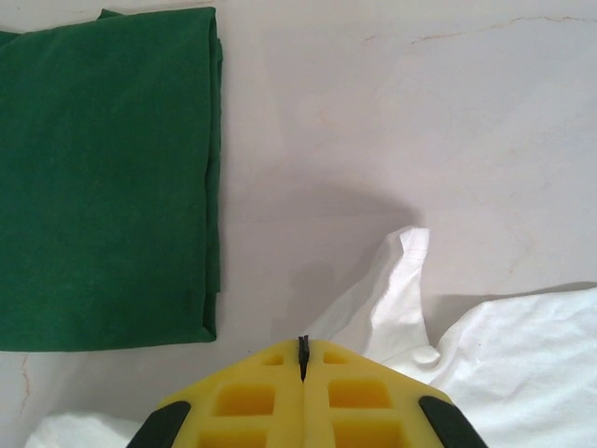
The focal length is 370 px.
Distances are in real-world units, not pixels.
**What's the spatial distance between the point at column 209, row 186 and the point at column 521, row 343?**
Approx. 0.220 meters

**The point at column 550, row 176 is how far from the camera?**
Approx. 0.243 meters

**How far is the point at column 246, row 375 to the point at column 395, row 64?**
Approx. 0.248 meters

**Give the depth of the point at column 395, row 64 relative to the camera.**
Approx. 0.259 meters

